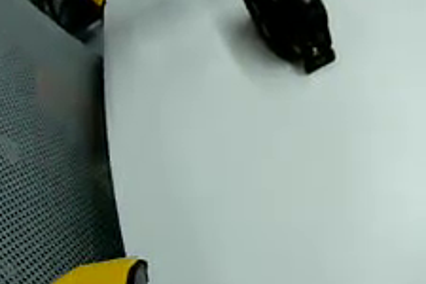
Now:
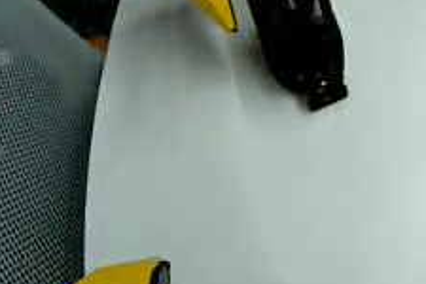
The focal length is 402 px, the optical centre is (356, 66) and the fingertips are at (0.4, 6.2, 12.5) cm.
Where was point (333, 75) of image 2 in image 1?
[323, 43]
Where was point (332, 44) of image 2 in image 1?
[319, 18]
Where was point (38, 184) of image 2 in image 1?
[56, 173]
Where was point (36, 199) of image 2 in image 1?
[55, 187]
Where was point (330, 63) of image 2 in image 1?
[319, 33]
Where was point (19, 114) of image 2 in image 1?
[32, 112]
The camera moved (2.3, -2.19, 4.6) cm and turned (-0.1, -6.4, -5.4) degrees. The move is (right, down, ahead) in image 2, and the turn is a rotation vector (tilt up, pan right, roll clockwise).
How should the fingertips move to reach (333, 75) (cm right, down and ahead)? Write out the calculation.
Same point in image 1: (323, 43)
Lens distortion: small
With the camera's turn undone = (323, 43) rotated by (0.1, 6.4, 5.4) degrees = (370, 41)
Parallax in x = 370 − 333 = 37 px
Pixels from centre = 370 − 356 = 14 px
Depth = (focal length × move right − pixels from centre × move ahead) / parallax = (402 × 2.3 − 14 × 4.6) / 37 = (924.6 − 64.4) / 37 = 860.2 / 37 = 23.2 cm
Right of the camera = (x − centre x) × depth / focal length = (333 − 356) × 23.2 / 402 = -1.3 cm
Down from the camera = (y − centre y) × depth / focal length = (75 − 66) × 23.2 / 402 = 0.5 cm
Offset = (right, down, depth) − fingertips = (-1.3, 0.5, 23.2) − (0.4, 6.2, 12.5) = (-1.7, -5.7, 10.7) cm
Between the fingers? no
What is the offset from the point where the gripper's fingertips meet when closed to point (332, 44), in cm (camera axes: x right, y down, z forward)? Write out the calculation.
Same point in image 1: (319, 18)
Lens distortion: small
With the camera's turn undone = (319, 18) rotated by (0.1, 6.4, 5.4) degrees = (369, 16)
Parallax in x = 369 − 332 = 37 px
Pixels from centre = 369 − 356 = 13 px
Depth = (focal length × move right − pixels from centre × move ahead) / parallax = (402 × 2.3 − 13 × 4.6) / 37 = (924.6 − 59.8) / 37 = 864.8 / 37 = 23.4 cm
Right of the camera = (x − centre x) × depth / focal length = (332 − 356) × 23.4 / 402 = -1.4 cm
Down from the camera = (y − centre y) × depth / focal length = (44 − 66) × 23.4 / 402 = -1.3 cm
Offset = (right, down, depth) − fingertips = (-1.4, -1.3, 23.4) − (0.4, 6.2, 12.5) = (-1.8, -7.5, 10.9) cm
Between the fingers? no
